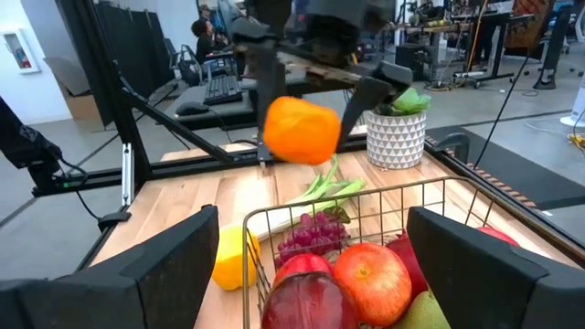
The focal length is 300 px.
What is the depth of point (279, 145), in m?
0.271
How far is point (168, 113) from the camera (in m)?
1.061
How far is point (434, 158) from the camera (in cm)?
69.9
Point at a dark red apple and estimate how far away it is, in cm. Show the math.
Location: (303, 263)
Edge pixels: (277, 272), (328, 262)
Size in the image = √((328 - 277)² + (272 - 262)²) = 52 px
Actual size ≈ 5.8 cm
Depth = focal length × actual size / size in the image = 300 × 5.8 / 52 = 33.5 cm
